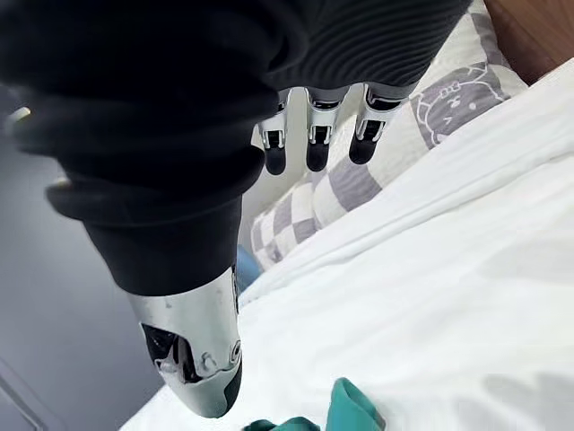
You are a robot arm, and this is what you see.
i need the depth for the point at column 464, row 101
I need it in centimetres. 48.5 centimetres
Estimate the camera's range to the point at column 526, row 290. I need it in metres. 0.163 metres
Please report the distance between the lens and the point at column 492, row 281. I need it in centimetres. 19.0 centimetres
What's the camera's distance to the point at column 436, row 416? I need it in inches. 5.8 inches
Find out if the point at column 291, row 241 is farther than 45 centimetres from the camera yes
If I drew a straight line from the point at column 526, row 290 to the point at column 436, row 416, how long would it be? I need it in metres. 0.093 metres
